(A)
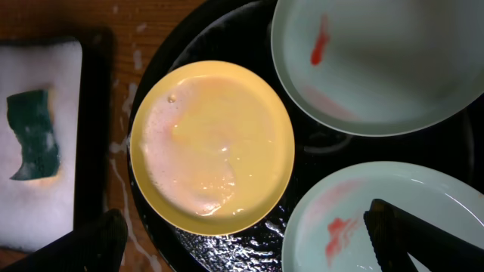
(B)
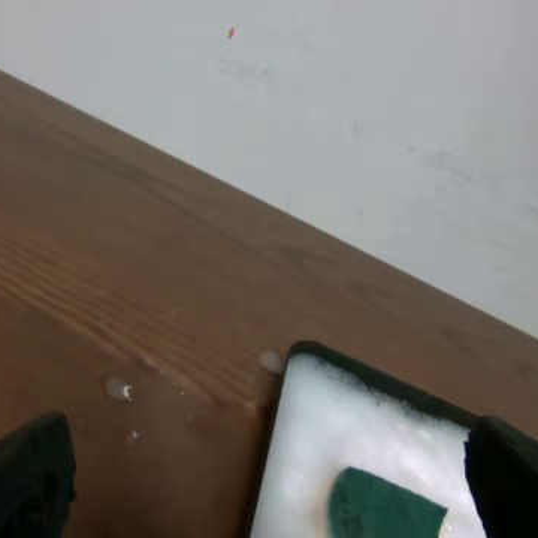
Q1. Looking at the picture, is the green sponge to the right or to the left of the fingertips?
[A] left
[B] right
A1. [B]

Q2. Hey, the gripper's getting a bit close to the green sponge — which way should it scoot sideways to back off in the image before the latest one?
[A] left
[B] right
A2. [B]

